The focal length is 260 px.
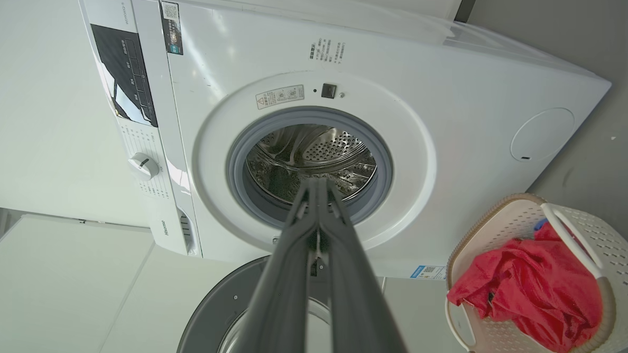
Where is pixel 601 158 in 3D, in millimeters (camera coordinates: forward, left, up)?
(431, -500, 31)

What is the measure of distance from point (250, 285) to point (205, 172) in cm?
27.7

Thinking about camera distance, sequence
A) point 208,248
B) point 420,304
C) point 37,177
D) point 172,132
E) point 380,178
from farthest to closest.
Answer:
1. point 37,177
2. point 420,304
3. point 208,248
4. point 380,178
5. point 172,132

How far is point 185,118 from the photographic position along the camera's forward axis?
1.422 feet

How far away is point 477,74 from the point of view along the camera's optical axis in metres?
0.383

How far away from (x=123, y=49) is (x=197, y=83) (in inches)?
4.42

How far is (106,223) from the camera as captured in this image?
152.9 cm

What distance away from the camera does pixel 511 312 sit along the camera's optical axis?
46.3 cm

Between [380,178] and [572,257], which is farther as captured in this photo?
[380,178]

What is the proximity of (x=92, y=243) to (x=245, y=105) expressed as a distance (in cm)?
157.4

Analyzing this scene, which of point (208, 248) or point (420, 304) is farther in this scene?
point (420, 304)

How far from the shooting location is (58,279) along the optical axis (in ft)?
4.064

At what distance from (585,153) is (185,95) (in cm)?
70.5

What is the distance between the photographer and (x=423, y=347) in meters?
0.907

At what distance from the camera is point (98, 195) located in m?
1.384

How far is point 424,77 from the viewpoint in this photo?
1.265 ft

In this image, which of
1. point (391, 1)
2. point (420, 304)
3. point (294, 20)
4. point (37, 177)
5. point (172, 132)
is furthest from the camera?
point (37, 177)

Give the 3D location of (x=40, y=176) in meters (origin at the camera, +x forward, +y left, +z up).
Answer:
(1.296, 1.416, -0.002)

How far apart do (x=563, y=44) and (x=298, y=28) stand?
22.26 inches

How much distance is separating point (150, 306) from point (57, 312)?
1.300 feet

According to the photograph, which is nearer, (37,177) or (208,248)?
(208,248)

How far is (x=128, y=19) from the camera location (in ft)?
1.120

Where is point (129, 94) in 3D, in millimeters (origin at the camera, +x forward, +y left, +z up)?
(418, 301, 134)
